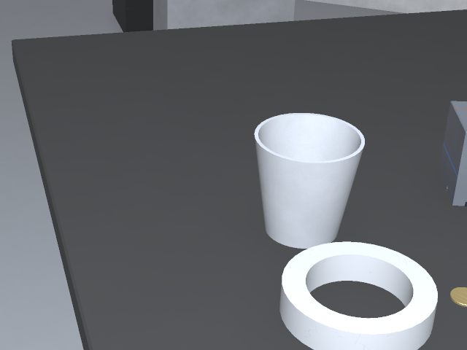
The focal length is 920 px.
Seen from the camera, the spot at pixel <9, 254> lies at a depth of 236.4 centimetres.
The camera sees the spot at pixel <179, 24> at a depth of 203.6 centimetres.
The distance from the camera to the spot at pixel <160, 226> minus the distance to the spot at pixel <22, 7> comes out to -323.5 centimetres.
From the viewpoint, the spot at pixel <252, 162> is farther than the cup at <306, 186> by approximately 16.1 centimetres.
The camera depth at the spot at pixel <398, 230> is 76.3 centimetres.
